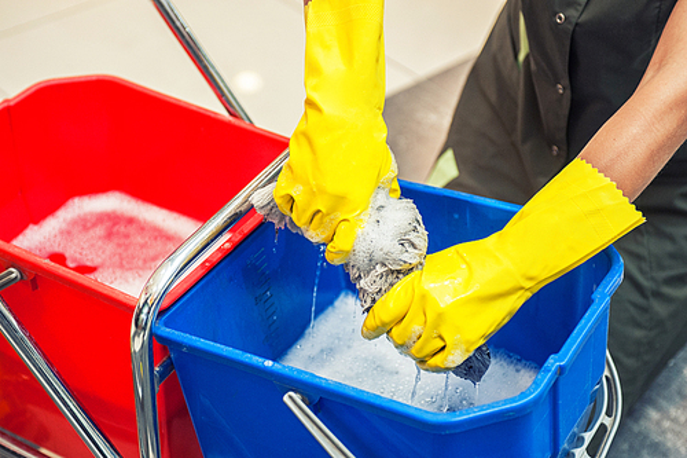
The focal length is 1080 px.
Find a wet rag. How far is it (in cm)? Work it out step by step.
Location: (382, 255)
Edges: (275, 183), (489, 354)
Span in pixels = sqrt((489 - 275)^2 + (354 - 183)^2) = 274 px
Physical span ≈ 26.2 cm
Depth = focal length * physical span / span in pixels = 1080 * 26.2 / 274 = 103.3 cm
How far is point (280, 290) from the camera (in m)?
1.216
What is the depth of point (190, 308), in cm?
106.4
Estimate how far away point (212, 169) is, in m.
1.360
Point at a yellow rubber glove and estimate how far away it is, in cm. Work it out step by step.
Location: (500, 270)
Edges: (393, 341), (618, 190)
Span in pixels = sqrt((618 - 393)^2 + (341 - 190)^2) = 271 px
Physical span ≈ 24.9 cm
Depth = focal length * physical span / span in pixels = 1080 * 24.9 / 271 = 99.2 cm
